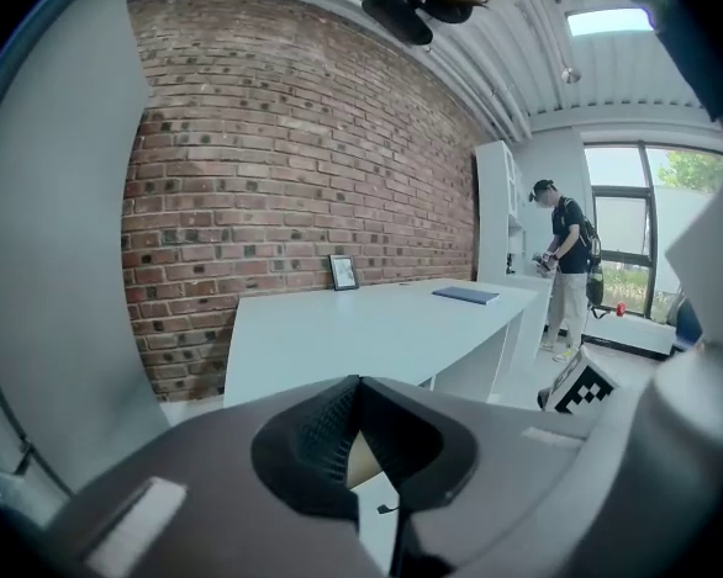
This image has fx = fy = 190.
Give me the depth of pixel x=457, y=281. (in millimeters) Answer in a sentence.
It's 1047 mm away.
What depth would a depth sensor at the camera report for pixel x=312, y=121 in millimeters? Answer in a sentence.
The depth is 598 mm.
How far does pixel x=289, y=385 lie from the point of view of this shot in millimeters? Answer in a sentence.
I'd say 191 mm.
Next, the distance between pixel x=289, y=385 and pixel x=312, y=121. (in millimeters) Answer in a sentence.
The distance is about 910 mm.
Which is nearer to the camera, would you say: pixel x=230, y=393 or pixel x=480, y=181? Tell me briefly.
Looks like pixel x=230, y=393.
